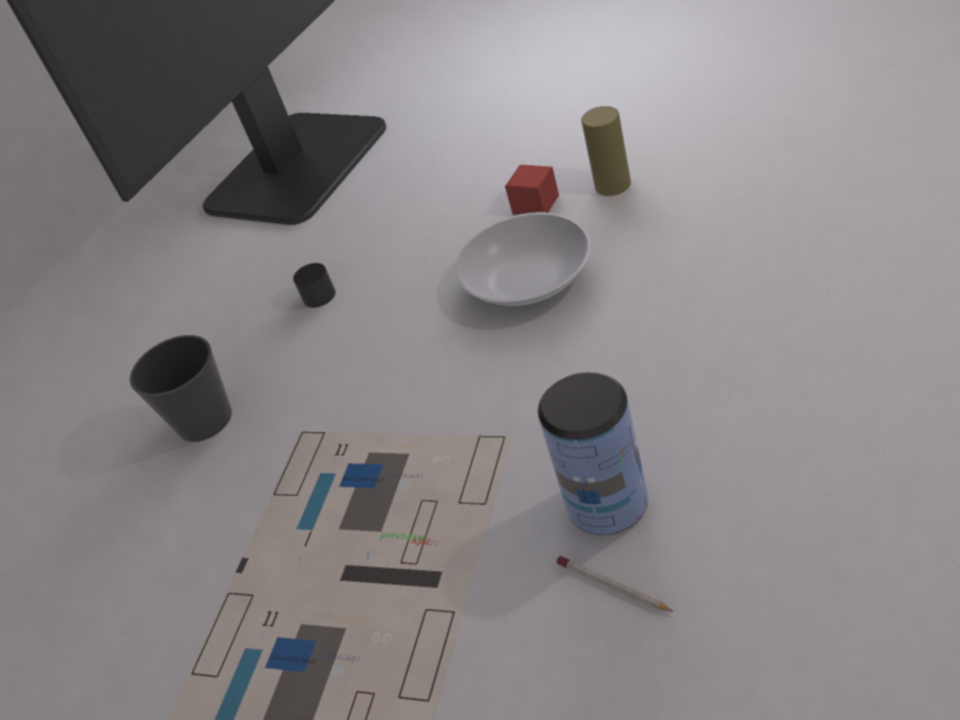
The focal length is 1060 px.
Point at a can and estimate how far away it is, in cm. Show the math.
Pixel: (594, 452)
Endpoints: (552, 463), (636, 444)
Span in the image = sqrt((636 - 552)^2 + (463 - 444)^2) = 86 px
Real span: about 6.3 cm
Depth = focal length * real span / span in the image = 1060 * 6.3 / 86 = 77.7 cm
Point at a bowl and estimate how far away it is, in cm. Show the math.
Pixel: (523, 258)
Endpoints: (457, 278), (589, 240)
Span in the image = sqrt((589 - 457)^2 + (278 - 240)^2) = 137 px
Real span: about 13.7 cm
Depth = focal length * real span / span in the image = 1060 * 13.7 / 137 = 106.0 cm
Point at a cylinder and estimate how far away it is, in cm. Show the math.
Pixel: (606, 150)
Endpoints: (598, 106), (613, 194)
Span in the image = sqrt((613 - 598)^2 + (194 - 106)^2) = 89 px
Real span: about 9.4 cm
Depth = focal length * real span / span in the image = 1060 * 9.4 / 89 = 112.0 cm
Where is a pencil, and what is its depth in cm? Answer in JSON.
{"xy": [612, 584], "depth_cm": 78.4}
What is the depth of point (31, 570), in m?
0.949
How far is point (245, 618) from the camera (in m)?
0.852
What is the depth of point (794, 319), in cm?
94.2
